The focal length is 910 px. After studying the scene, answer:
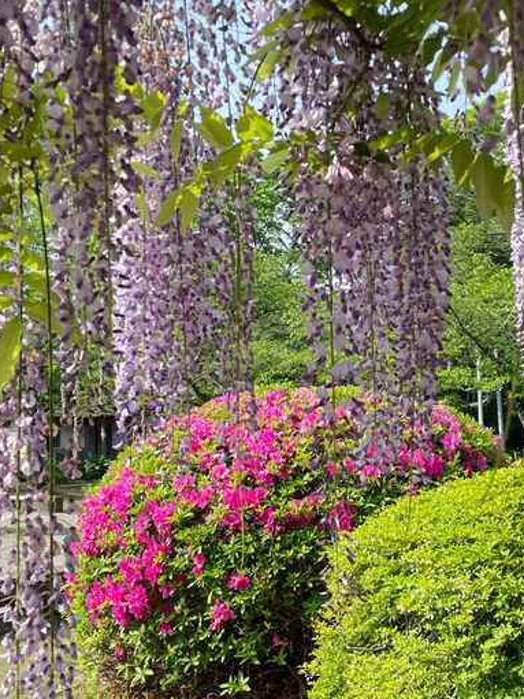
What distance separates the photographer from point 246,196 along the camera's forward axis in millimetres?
2306

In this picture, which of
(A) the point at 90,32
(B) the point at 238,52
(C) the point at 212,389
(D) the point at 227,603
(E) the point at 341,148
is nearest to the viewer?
(A) the point at 90,32

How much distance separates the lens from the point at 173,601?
16.5ft

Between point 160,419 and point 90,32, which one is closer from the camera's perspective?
point 90,32

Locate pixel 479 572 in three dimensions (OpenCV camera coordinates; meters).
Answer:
(0.70, 0.72, 2.89)

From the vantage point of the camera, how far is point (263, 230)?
12553mm

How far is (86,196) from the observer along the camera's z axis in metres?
1.46

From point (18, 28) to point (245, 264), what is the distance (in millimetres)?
874

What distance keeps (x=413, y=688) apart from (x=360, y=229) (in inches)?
68.3

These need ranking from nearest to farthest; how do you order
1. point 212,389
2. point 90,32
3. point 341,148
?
1. point 90,32
2. point 341,148
3. point 212,389

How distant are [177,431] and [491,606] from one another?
1179 millimetres

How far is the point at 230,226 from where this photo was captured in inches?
91.9

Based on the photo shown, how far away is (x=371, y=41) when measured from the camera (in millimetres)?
1699

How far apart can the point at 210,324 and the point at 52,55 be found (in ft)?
2.79

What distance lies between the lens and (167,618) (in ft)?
16.2

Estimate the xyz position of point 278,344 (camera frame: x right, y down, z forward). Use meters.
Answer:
(0.25, -0.08, 13.69)

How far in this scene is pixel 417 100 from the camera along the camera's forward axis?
1756 mm

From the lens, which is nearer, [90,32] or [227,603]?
[90,32]

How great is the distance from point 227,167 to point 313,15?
30cm

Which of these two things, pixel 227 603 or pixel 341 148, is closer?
pixel 341 148

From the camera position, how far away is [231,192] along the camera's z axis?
7.35 ft

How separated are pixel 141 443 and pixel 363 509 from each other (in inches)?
108

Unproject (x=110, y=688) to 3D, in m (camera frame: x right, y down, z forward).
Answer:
(-0.91, 2.04, 5.49)
